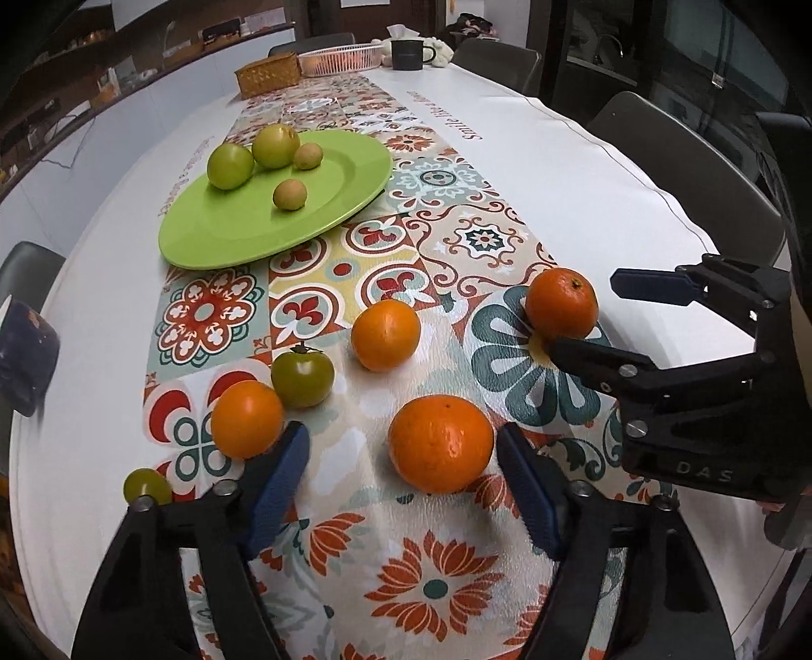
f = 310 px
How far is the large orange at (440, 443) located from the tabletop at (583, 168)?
Around 358 mm, point to point.

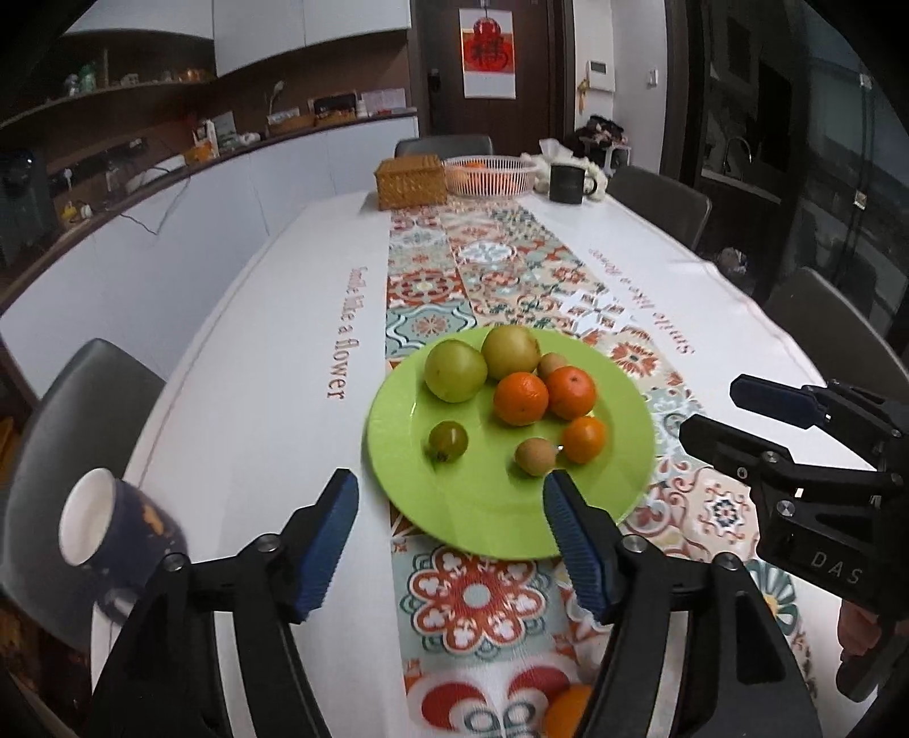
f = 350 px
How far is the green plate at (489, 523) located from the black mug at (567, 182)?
Around 767 mm, point to point.

